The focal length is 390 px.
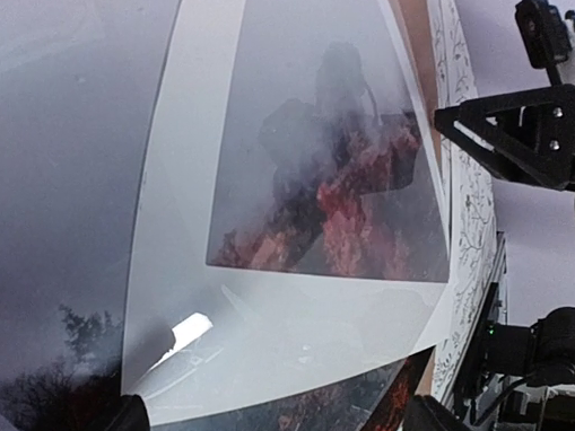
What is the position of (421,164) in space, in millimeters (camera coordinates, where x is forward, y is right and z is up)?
(258, 94, 36)

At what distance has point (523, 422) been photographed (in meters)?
0.653

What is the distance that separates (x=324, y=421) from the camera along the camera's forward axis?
0.166 m

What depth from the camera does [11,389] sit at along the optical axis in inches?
2.72

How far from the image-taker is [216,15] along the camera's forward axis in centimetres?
12.0

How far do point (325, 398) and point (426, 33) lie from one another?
0.953 ft

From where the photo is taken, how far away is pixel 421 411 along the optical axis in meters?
0.083

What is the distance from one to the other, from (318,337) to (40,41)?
0.149m

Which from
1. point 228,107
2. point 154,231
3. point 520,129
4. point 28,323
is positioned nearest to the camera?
point 28,323

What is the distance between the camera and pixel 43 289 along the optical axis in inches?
3.08

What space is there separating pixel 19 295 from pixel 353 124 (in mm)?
159

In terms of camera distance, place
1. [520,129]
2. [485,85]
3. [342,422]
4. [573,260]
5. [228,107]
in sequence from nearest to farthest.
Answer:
[228,107], [342,422], [520,129], [485,85], [573,260]

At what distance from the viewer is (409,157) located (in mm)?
240

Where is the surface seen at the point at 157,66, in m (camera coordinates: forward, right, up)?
(0.103, -0.038, 0.044)

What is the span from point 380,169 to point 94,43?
0.519ft

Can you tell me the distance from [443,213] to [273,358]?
0.212 metres

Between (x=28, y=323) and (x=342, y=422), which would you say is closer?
(x=28, y=323)

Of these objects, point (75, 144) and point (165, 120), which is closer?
point (75, 144)

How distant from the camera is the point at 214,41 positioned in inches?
4.68

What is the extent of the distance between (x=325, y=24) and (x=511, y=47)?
376 millimetres

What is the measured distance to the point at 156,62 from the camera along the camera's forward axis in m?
0.103

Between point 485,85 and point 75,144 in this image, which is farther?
point 485,85

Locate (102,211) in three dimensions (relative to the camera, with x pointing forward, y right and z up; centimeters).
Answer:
(9.1, -4.8, 0.1)
